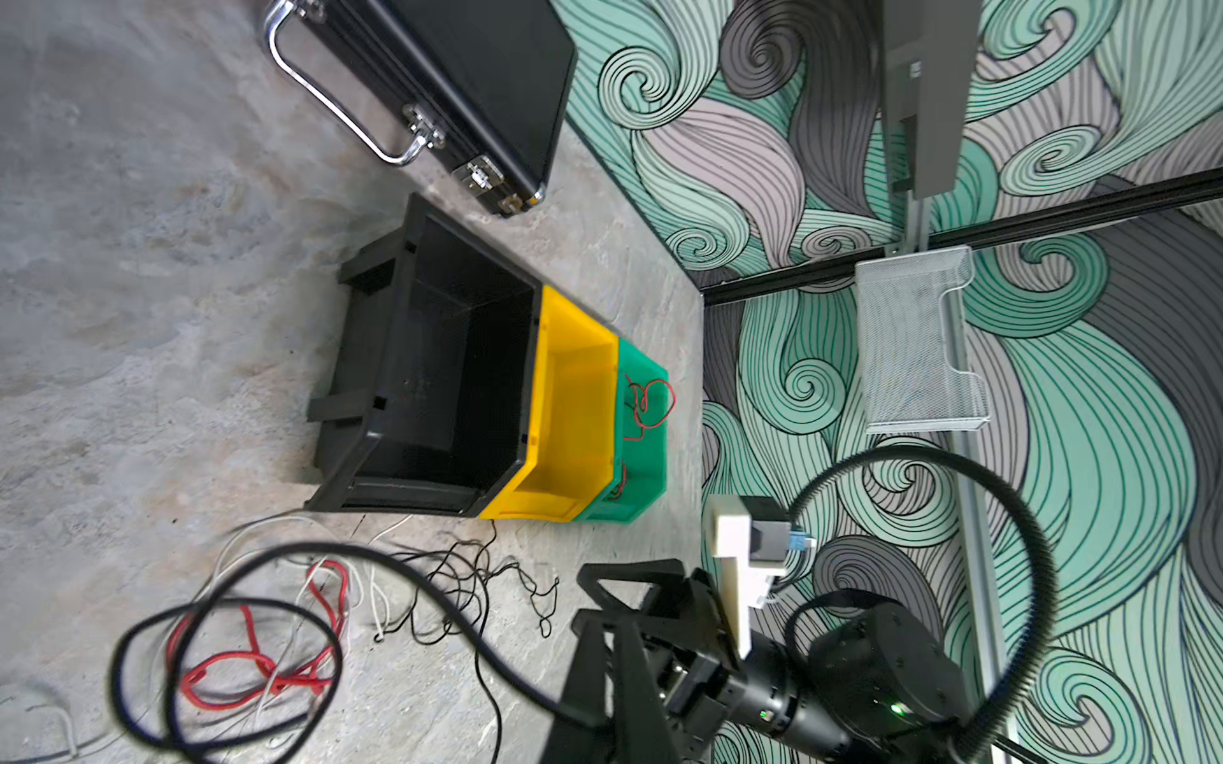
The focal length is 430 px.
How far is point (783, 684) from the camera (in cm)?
27.7
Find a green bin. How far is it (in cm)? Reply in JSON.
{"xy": [639, 454], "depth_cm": 53.1}
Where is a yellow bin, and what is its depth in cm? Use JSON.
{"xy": [562, 479], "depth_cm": 43.8}
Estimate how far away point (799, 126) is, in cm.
58.8
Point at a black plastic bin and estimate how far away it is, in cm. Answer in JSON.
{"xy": [422, 415], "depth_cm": 33.6}
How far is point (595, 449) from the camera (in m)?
0.424
